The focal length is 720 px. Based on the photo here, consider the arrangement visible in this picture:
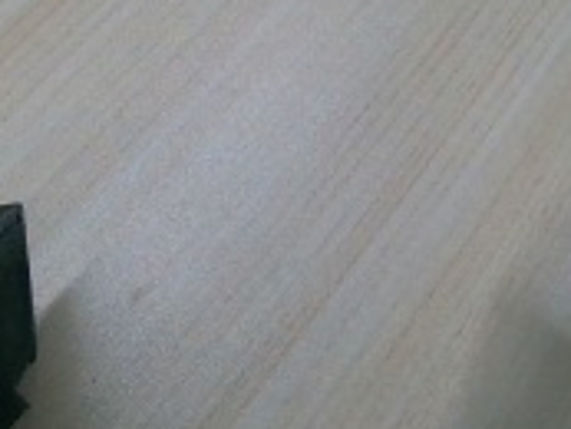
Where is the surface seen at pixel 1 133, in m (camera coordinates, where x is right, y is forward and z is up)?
(-0.048, 0.119, 0.014)

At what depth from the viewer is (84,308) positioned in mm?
106

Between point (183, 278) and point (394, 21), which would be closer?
point (183, 278)

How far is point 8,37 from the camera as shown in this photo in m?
0.128

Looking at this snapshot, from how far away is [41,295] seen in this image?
10.6 centimetres

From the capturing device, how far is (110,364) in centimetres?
10.2

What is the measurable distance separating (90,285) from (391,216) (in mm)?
48

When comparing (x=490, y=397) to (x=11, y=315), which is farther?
(x=490, y=397)

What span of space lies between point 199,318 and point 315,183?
0.029 meters

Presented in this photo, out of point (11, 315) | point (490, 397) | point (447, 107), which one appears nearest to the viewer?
point (11, 315)

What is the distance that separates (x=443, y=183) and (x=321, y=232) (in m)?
0.022

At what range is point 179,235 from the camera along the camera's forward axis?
11.2cm

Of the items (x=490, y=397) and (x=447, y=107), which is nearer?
(x=490, y=397)

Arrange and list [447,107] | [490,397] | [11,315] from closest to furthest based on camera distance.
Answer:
[11,315]
[490,397]
[447,107]

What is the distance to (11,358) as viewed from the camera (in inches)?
3.23

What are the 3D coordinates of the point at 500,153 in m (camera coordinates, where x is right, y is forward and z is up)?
(0.036, 0.122, 0.010)

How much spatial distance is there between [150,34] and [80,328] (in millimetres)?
56

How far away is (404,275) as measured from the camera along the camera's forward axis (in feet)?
0.364

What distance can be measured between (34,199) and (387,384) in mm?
62

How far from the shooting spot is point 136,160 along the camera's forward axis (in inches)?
4.64

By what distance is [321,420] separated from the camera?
100 mm

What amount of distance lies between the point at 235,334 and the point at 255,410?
11mm

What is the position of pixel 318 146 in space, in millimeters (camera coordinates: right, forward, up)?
(5, 121, 11)
